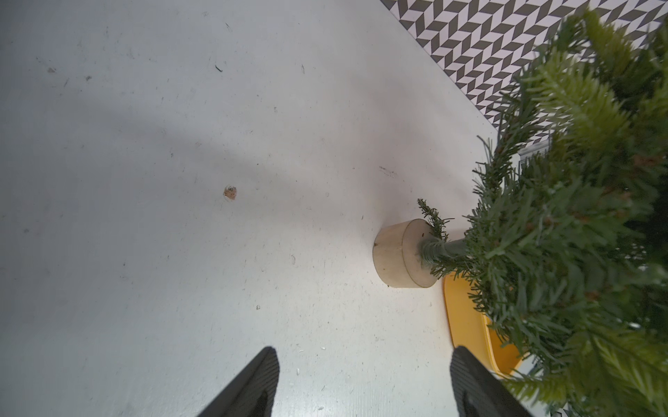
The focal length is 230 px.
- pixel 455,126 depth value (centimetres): 55.2
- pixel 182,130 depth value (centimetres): 19.2
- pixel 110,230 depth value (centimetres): 15.4
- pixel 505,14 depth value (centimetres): 40.4
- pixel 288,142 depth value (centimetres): 25.3
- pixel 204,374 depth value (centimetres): 17.2
